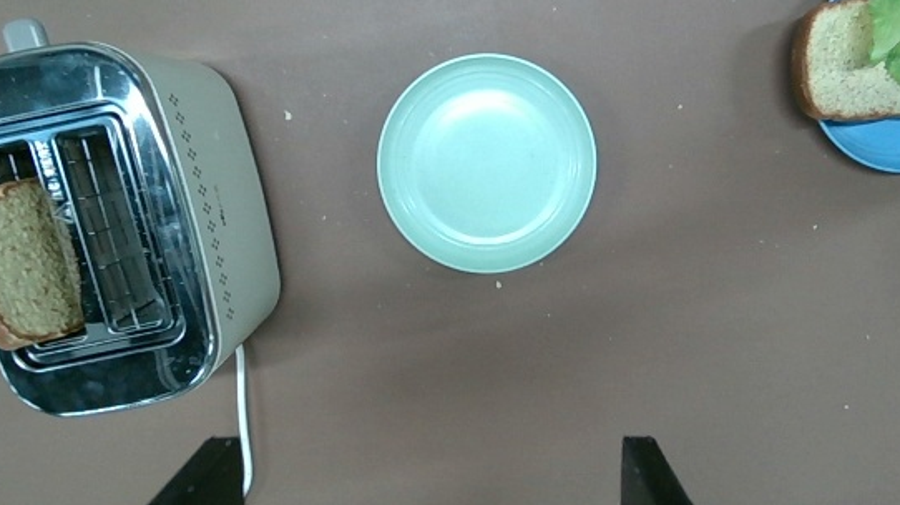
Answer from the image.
From the camera's view, if the gripper moved a little rightward, would the space between it and the toaster located at <132, 140> get larger or smaller?
A) smaller
B) larger
B
Sliding the camera sideways to get the toaster located at <132, 140> out of the shot quickest, which way should it move, left or right?
A) left
B) right
B
